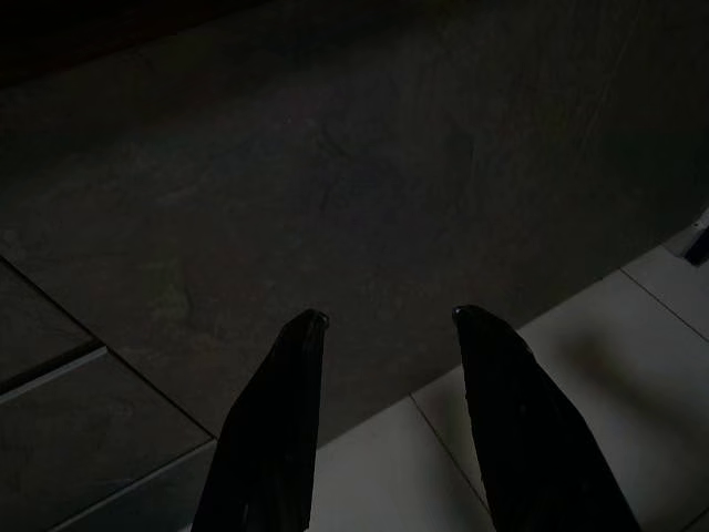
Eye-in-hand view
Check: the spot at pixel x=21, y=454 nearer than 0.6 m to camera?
Yes.
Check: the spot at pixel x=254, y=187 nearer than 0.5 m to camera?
Yes.
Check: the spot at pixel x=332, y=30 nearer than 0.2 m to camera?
No.
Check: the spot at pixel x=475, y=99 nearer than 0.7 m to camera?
Yes.
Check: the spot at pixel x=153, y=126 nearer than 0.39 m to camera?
Yes.
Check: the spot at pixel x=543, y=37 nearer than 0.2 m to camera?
No.
